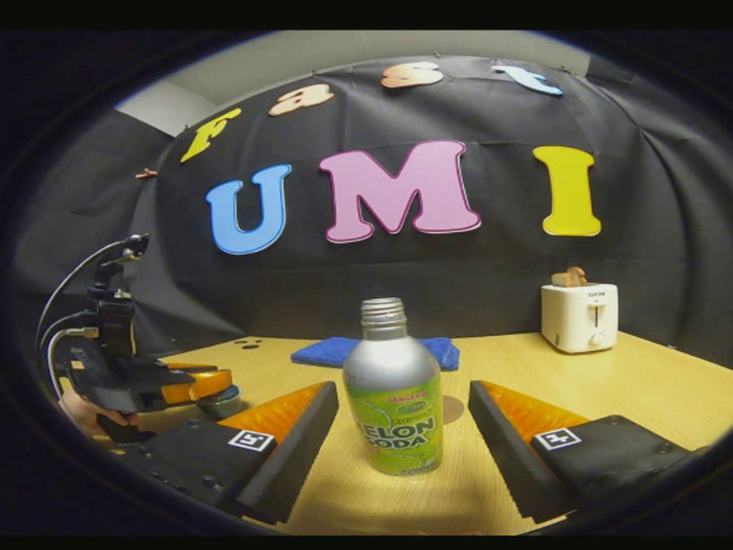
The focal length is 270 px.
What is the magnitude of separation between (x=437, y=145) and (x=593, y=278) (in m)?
0.570

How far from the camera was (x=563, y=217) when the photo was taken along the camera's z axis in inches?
19.62

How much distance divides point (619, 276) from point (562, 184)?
335 mm

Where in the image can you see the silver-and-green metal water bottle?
(393,399)

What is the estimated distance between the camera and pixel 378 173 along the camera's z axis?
0.607m

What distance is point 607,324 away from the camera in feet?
1.062

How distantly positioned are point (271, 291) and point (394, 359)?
2.094 ft

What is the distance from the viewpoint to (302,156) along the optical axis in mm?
643

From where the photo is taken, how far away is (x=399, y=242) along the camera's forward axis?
62.1cm

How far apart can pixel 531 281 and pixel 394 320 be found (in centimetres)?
55.8

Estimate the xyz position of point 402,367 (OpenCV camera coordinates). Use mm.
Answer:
(20, 61, 143)

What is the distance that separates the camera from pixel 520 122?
0.500 m

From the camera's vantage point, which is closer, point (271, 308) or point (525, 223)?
point (525, 223)

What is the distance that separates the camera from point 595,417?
6.37 inches

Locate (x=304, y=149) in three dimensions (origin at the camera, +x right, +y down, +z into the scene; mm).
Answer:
(-186, -397, 641)

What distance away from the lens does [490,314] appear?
59.7 cm

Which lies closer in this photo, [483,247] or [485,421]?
[485,421]

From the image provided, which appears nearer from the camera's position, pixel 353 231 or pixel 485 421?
pixel 485 421
